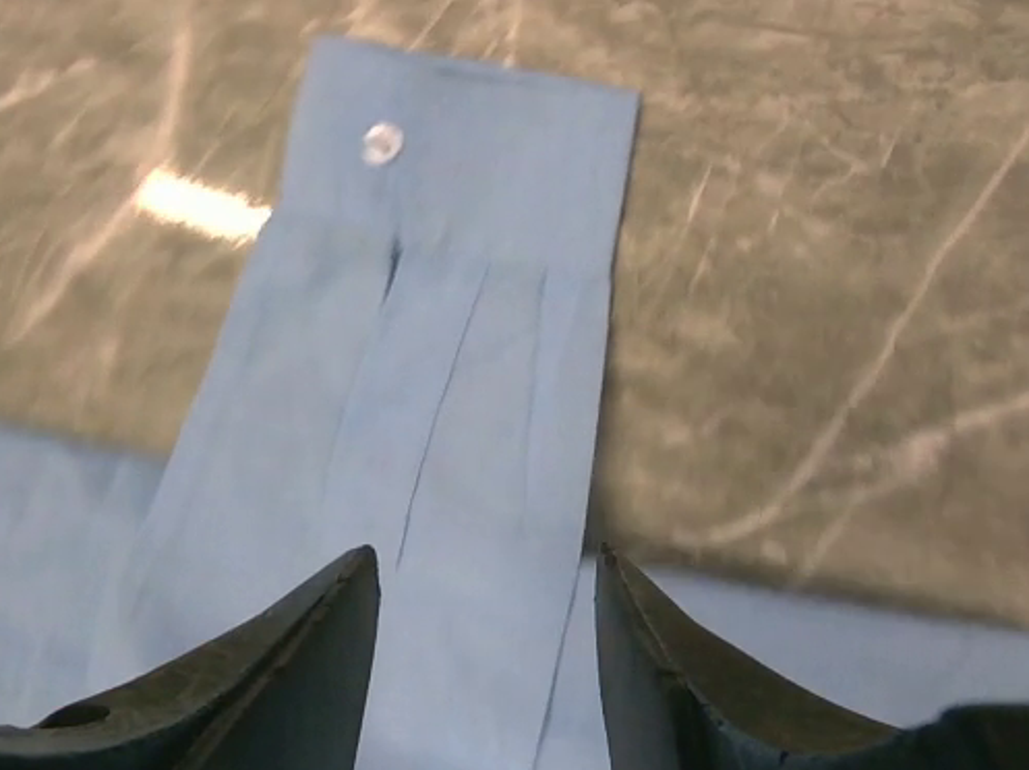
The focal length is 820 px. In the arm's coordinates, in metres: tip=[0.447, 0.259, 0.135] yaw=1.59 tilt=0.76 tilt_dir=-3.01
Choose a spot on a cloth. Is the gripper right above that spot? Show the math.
Cloth: pixel (400, 392)
Where the gripper would land: (539, 482)
Error right in the image ≈ -0.045 m
Error up in the image ≈ 0.029 m
Image right, in the arm's axes = (cos(yaw), sin(yaw)) = (cos(1.59), sin(1.59)) = (-0.019, 1.000)
Image up, in the arm's axes = (-sin(yaw), cos(yaw)) = (-1.000, -0.019)
Move = error right × image right + error up × image up = -0.045 × (-0.019, 1.000) + 0.029 × (-1.000, -0.019) = (-0.028, -0.046) m
Goal = tip + move = (0.447, 0.259) + (-0.028, -0.046) = (0.419, 0.213) m
Length of the move = √((-0.028)² + (-0.046)²) = 0.054 m
Lined up (within 0.02 m)? 0.054 ≥ 0.02, so no
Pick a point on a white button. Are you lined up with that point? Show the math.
White button: pixel (381, 143)
Where the gripper would land: (539, 482)
Error right in the image ≈ -0.050 m
Error up in the image ≈ 0.108 m
Image right, in the arm's axes = (cos(yaw), sin(yaw)) = (cos(1.59), sin(1.59)) = (-0.019, 1.000)
Image up, in the arm's axes = (-sin(yaw), cos(yaw)) = (-1.000, -0.019)
Move = error right × image right + error up × image up = -0.050 × (-0.019, 1.000) + 0.108 × (-1.000, -0.019) = (-0.107, -0.052) m
Goal = tip + move = (0.447, 0.259) + (-0.107, -0.052) = (0.340, 0.207) m
Length of the move = √((-0.107)² + (-0.052)²) = 0.119 m
Lined up (within 0.02 m)? 0.119 ≥ 0.02, so no
